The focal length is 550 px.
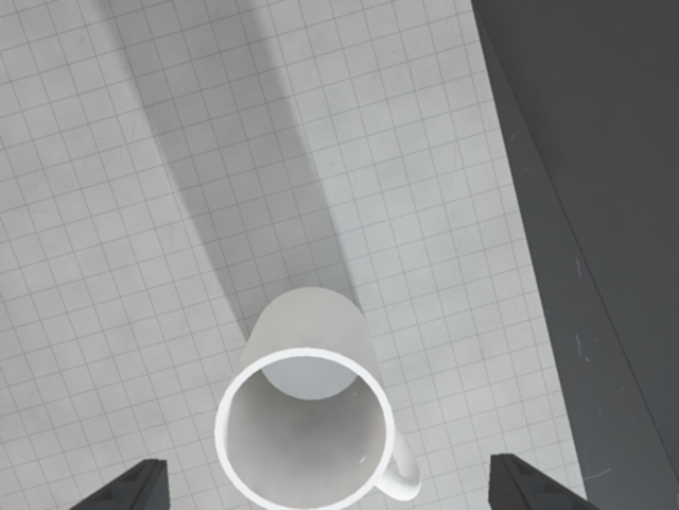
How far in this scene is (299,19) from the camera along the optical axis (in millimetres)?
298

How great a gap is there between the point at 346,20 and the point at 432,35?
0.048 m

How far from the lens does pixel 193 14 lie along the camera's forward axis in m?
0.296

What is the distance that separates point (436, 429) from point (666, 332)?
1.078 meters

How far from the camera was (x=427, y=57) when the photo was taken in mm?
302

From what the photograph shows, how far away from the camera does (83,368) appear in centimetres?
32.5

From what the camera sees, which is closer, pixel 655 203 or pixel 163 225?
pixel 163 225

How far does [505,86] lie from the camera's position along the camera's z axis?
30.7cm

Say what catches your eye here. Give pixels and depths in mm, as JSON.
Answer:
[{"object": "mug", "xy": [311, 410], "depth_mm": 313}]

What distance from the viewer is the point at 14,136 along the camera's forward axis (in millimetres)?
303

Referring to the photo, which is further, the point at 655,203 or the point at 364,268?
the point at 655,203

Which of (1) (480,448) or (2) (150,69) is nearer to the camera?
(2) (150,69)

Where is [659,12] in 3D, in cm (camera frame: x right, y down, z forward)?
(63.6, -48.2, 108.8)

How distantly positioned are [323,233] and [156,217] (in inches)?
3.76

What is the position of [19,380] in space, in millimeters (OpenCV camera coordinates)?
(-190, 75, 325)

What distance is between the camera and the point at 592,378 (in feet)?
1.099

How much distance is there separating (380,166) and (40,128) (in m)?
0.190

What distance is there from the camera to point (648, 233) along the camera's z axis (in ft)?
3.795
